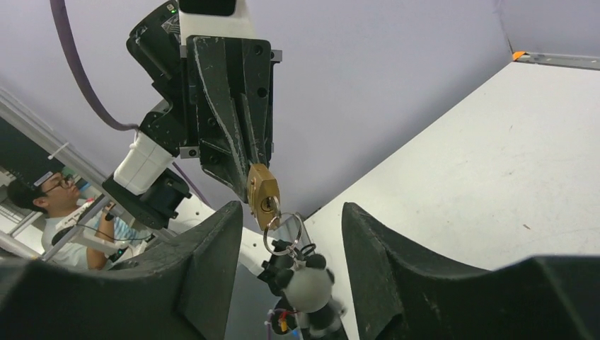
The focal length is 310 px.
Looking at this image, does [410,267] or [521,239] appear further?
[521,239]

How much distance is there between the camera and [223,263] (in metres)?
0.110

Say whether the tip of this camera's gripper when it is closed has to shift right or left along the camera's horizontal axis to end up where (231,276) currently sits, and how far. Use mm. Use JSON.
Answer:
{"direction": "left", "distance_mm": 24}

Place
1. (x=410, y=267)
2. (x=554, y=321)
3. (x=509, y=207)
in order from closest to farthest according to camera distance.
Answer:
(x=554, y=321) < (x=410, y=267) < (x=509, y=207)

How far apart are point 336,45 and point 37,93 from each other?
26.05 inches

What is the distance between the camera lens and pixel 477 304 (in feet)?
0.150

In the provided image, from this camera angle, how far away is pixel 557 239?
1.445 feet

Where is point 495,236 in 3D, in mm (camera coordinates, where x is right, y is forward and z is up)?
(325, 501, -110)

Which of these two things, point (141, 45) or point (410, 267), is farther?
point (141, 45)

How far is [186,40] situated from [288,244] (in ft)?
1.487

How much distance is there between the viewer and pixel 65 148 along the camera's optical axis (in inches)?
26.55

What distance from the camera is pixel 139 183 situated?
46.7 cm

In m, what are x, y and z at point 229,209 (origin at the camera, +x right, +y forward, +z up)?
(-0.028, 0.128, -0.017)

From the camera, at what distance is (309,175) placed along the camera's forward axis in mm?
865

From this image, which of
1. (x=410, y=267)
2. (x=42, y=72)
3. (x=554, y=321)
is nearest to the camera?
(x=554, y=321)

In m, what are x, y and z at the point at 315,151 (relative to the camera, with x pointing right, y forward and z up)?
(0.047, 0.838, 0.048)

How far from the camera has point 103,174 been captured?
2.391 feet

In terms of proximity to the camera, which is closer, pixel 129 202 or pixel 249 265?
pixel 129 202

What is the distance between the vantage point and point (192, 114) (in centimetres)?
24.5

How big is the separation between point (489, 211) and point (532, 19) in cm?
51.2

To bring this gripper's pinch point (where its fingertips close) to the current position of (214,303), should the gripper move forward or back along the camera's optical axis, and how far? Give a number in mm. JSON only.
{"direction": "back", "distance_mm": 52}

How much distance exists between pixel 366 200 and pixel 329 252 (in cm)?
15.8

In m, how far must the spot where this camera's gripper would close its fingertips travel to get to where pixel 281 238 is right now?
0.742

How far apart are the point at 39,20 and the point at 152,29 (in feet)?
1.706

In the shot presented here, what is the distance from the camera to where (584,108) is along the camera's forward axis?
1.861ft

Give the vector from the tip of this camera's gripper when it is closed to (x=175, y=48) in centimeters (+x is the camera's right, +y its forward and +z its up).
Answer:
(-10.9, 12.9, 12.8)

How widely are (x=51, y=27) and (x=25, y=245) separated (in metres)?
2.445
